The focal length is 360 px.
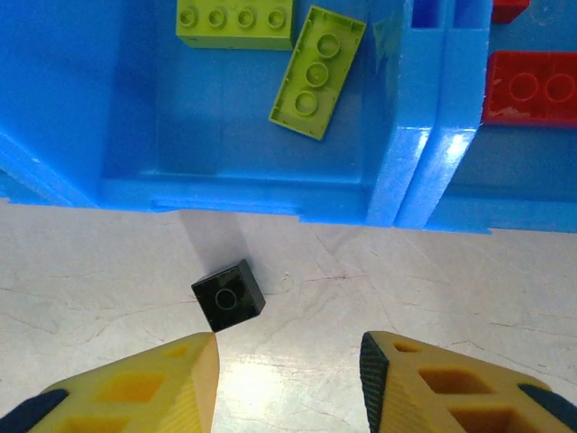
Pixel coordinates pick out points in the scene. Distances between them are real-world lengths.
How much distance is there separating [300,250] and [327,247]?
1.7 cm

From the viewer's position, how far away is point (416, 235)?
0.208 metres

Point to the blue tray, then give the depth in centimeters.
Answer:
(424,135), 9.9 centimeters

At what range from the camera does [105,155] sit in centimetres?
17.5

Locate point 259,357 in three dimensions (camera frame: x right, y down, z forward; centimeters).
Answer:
(-1.6, 9.1, 23.1)

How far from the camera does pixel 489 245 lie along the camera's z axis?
203mm

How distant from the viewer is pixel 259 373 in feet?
0.762

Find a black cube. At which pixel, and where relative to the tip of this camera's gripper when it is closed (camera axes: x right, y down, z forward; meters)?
(228, 295), offset (-0.034, 0.010, 0.113)

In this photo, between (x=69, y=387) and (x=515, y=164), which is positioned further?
(x=515, y=164)

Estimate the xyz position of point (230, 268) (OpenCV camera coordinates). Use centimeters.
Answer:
(-3.1, 2.9, 20.3)

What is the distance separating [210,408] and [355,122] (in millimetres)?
163

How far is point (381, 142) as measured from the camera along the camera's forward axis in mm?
120

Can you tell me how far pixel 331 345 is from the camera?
223mm

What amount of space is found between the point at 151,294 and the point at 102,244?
1.88 inches

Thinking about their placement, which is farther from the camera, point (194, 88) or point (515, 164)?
point (194, 88)

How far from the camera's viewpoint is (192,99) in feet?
0.706

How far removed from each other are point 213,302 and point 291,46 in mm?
152

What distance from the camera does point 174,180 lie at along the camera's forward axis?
177 millimetres

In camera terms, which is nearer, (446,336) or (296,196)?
(296,196)
